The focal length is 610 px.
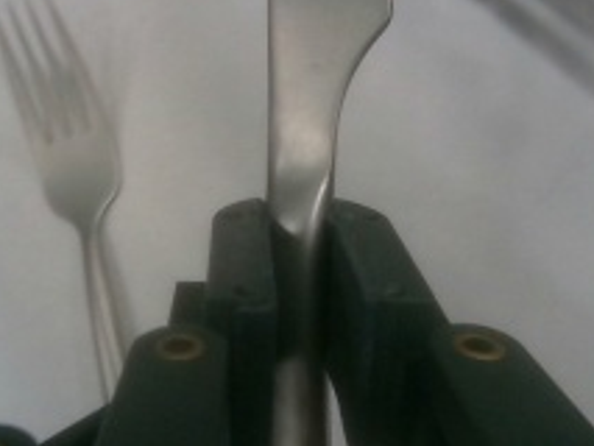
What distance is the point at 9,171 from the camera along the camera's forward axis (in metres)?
0.17

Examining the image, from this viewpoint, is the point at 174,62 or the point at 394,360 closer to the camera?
the point at 394,360

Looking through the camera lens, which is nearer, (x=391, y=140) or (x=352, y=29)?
(x=352, y=29)

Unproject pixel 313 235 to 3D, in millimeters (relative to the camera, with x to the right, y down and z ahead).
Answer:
(2, 2, 86)

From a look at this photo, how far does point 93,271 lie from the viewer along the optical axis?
0.16 metres

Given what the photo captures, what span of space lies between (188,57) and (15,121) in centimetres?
5.7

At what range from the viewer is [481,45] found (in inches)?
6.91

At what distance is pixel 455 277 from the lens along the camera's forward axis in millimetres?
159

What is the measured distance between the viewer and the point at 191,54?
18.0cm

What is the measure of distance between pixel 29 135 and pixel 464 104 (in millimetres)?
127

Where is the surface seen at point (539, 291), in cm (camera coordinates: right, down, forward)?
(6.0, 1.7, 15.7)

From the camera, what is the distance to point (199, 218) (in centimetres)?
16.6

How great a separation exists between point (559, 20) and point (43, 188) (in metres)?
0.15

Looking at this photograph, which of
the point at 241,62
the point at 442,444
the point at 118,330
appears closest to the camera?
the point at 442,444

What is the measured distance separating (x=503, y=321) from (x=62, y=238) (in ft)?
0.39

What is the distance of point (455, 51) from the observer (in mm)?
175

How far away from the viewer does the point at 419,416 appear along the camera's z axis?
73 millimetres

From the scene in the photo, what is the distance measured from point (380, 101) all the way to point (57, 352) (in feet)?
0.37

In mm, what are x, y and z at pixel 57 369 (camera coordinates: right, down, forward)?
(-64, 39, 157)

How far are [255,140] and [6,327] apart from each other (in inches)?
3.41

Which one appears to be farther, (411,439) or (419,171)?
(419,171)

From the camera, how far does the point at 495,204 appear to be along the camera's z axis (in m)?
0.16

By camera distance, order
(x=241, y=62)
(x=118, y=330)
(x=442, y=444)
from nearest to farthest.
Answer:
(x=442, y=444)
(x=118, y=330)
(x=241, y=62)
